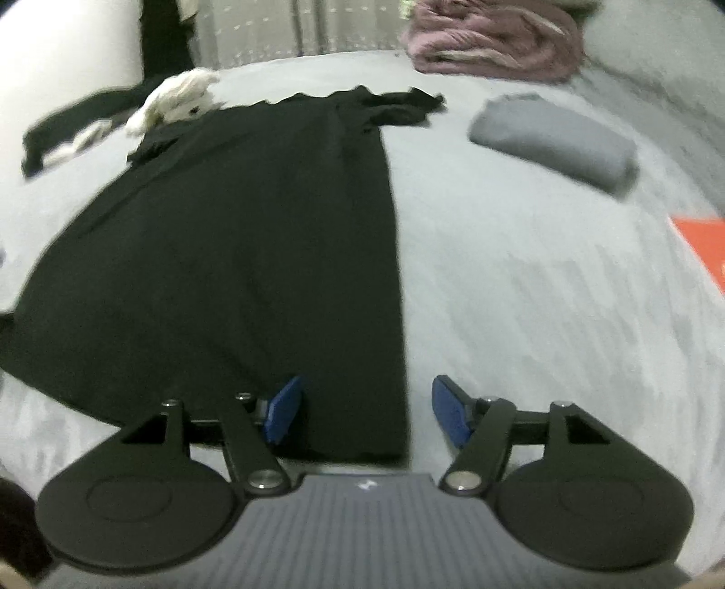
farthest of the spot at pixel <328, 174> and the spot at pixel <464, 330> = the spot at pixel <328, 174>
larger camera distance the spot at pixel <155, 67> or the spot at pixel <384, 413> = the spot at pixel <155, 67>
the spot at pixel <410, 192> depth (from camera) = 28.1 centimetres
